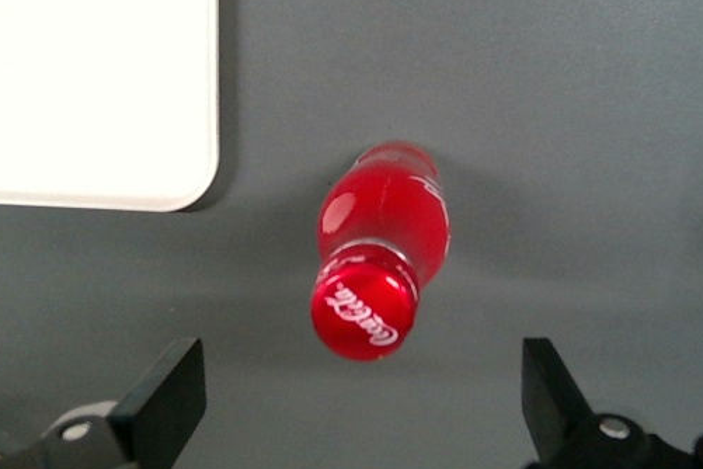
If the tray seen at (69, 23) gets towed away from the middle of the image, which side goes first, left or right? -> left
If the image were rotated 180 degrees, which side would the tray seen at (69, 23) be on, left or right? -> right
